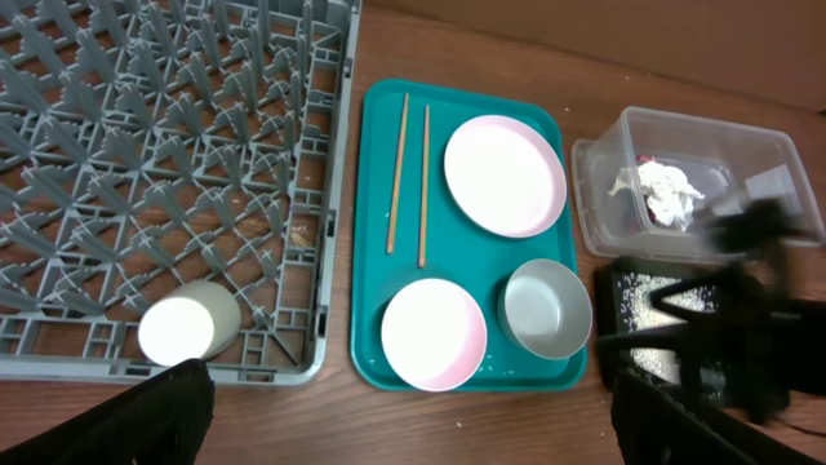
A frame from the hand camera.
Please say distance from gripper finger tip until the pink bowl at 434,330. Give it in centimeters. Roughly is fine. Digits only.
39

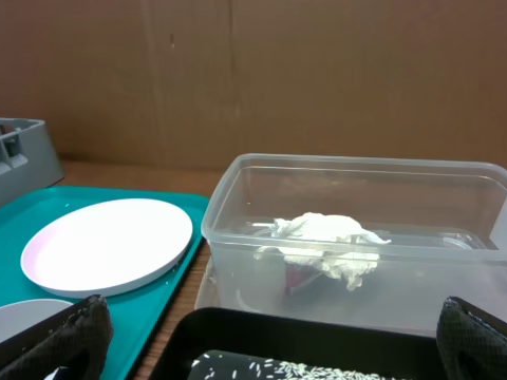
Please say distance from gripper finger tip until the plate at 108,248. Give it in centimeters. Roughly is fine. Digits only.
38

